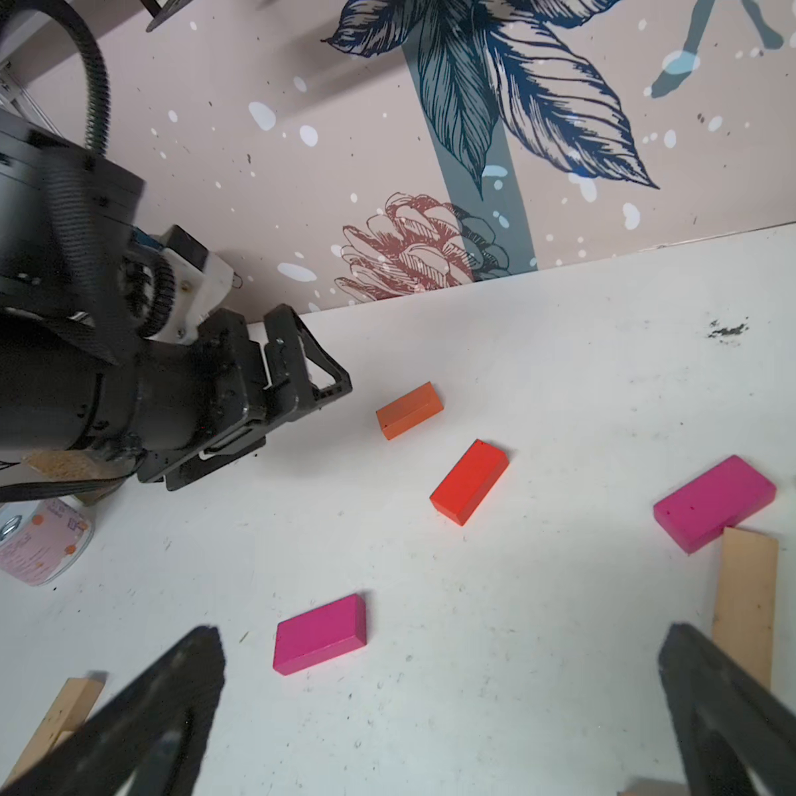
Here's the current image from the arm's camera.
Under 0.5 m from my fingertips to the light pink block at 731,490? yes
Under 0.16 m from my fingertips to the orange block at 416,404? no
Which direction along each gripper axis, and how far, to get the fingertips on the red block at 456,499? right 0.009 m, down 0.126 m, forward 0.202 m
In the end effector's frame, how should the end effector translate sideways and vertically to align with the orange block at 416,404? left 0.027 m, down 0.109 m
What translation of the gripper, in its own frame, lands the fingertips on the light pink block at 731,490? right 0.168 m, down 0.077 m, forward 0.150 m
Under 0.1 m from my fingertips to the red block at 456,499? no
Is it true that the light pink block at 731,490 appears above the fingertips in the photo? yes
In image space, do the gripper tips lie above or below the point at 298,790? above
